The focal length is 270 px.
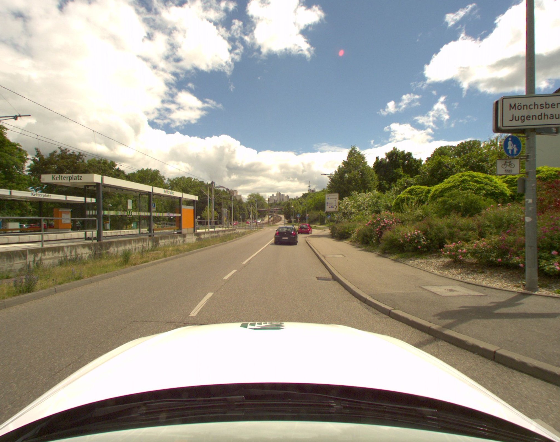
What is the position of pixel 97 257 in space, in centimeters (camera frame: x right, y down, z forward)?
(-701, 136, 965)

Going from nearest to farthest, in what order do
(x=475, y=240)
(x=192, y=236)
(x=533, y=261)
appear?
(x=533, y=261), (x=475, y=240), (x=192, y=236)

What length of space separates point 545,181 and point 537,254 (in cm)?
398

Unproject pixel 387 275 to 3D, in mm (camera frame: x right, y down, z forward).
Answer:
(2873, 1464, 7535)

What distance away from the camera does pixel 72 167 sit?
27372mm

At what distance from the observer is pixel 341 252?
13605 millimetres

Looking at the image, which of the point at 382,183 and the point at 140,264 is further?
the point at 382,183

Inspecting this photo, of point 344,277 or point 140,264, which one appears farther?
point 140,264

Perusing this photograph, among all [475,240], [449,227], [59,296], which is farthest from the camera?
[449,227]

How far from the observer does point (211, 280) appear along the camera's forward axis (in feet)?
23.2

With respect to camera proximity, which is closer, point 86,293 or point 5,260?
point 86,293

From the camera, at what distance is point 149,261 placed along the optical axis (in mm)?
9349

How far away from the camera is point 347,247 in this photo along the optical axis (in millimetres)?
15848

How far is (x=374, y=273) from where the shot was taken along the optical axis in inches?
313

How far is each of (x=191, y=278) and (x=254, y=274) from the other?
1.87 metres

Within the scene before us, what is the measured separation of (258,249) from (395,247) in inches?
293

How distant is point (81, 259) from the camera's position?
28.5 feet

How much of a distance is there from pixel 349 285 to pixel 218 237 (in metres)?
19.6

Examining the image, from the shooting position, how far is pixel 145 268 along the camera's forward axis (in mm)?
8703

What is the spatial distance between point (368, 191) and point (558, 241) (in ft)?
87.0

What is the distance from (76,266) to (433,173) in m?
29.2

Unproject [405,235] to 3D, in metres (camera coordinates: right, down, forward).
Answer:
(4.67, 0.53, 10.54)

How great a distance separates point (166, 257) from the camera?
10.8 m
